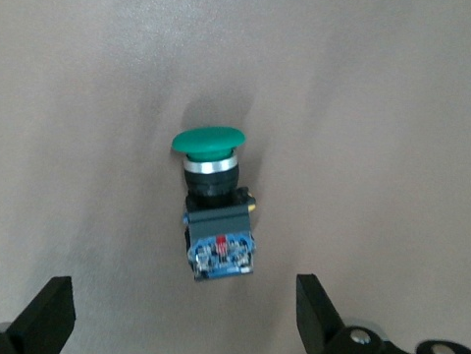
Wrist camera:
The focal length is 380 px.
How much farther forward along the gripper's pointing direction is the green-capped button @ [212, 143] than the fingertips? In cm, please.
3.5 centimetres

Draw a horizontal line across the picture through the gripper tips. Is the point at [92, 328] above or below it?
below

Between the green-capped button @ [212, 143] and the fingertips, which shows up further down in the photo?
the fingertips

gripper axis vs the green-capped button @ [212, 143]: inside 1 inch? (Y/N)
N

